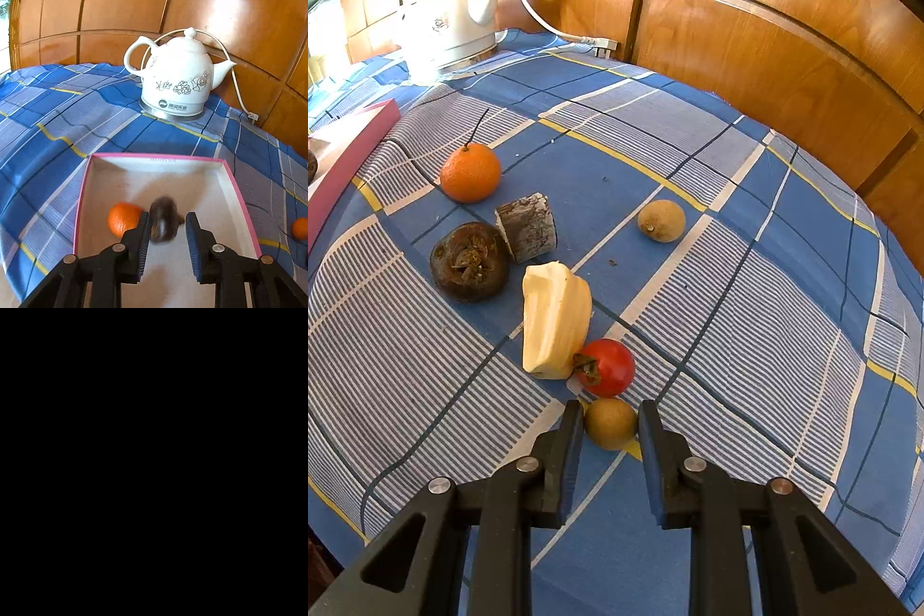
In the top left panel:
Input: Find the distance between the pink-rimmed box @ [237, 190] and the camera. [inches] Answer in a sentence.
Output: From the viewpoint of this photo, the pink-rimmed box @ [237, 190] is 7.3 in away.
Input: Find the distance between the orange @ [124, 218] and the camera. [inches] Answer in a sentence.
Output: From the viewpoint of this photo, the orange @ [124, 218] is 5.4 in away.
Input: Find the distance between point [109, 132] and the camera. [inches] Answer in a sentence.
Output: From the viewpoint of this photo, point [109, 132] is 10.9 in away.
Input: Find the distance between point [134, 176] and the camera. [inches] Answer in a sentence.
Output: From the viewpoint of this photo, point [134, 176] is 8.5 in away.
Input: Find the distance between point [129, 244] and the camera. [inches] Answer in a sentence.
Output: From the viewpoint of this photo, point [129, 244] is 3.1 in away.
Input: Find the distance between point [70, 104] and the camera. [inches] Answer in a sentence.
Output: From the viewpoint of this photo, point [70, 104] is 11.8 in away.
